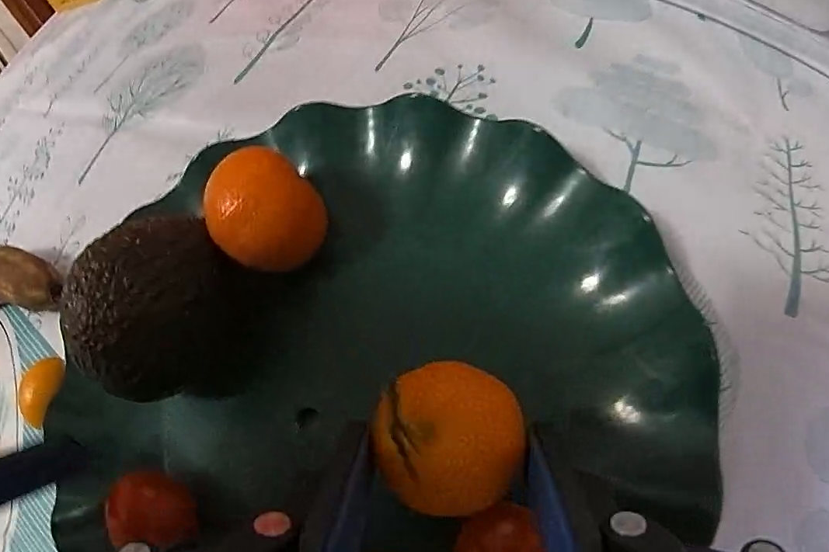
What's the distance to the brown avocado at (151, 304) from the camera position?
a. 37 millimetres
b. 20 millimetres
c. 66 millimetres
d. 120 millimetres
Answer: d
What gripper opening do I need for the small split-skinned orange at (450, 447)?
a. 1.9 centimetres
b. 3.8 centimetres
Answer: b
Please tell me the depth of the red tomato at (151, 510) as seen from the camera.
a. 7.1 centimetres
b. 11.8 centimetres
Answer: b
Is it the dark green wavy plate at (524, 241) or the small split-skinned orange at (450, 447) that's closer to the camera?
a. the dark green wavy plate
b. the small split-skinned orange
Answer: b
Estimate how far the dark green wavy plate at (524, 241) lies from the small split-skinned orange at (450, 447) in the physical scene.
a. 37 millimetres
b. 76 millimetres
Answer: b
